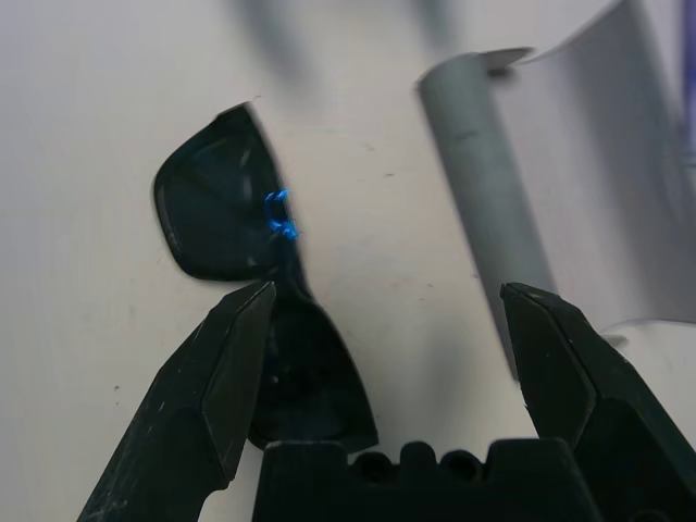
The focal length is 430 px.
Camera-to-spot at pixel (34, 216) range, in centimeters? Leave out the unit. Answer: 15.7
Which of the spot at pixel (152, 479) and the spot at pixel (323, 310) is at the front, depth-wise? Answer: spot at pixel (152, 479)
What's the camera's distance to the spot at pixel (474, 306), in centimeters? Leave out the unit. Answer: 21.1
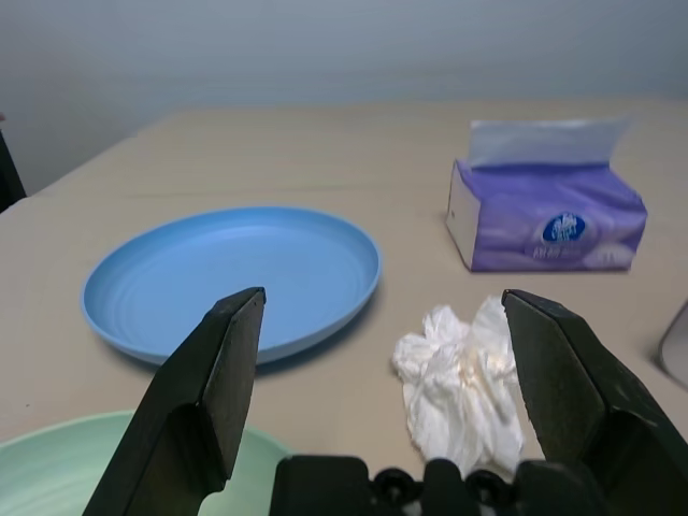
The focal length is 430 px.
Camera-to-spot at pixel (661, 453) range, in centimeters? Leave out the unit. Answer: 6.5
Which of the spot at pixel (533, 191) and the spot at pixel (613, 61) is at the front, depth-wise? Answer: spot at pixel (533, 191)
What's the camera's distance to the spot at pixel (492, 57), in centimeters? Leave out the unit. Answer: 108.2
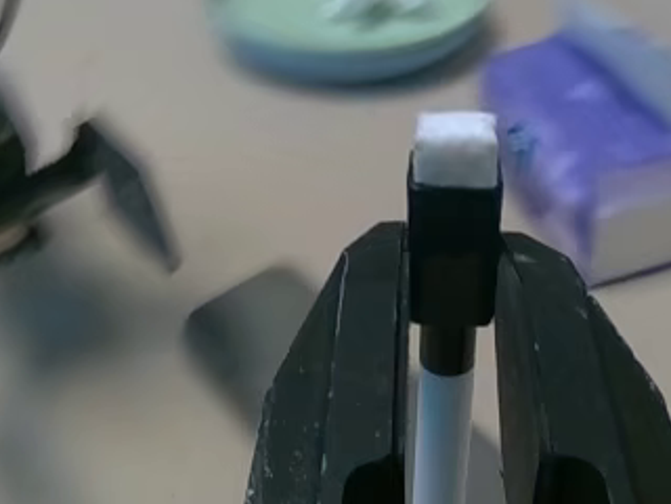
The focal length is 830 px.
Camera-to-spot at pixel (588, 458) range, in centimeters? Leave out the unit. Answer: 8.1
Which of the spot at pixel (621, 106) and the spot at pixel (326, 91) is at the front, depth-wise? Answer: spot at pixel (621, 106)
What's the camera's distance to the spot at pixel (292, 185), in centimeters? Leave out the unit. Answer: 42.8
